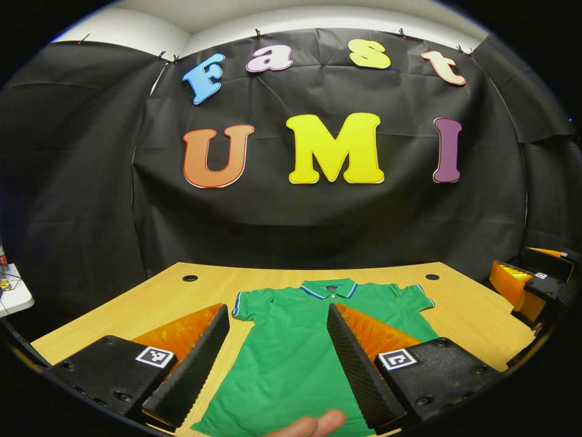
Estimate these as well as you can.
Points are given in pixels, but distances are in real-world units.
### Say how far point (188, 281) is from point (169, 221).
Around 34.4 centimeters.

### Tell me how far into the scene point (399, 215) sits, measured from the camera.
Around 62.6 centimeters.

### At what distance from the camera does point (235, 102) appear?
Around 66.9 centimeters.

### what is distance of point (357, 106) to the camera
Around 56.6 centimeters.

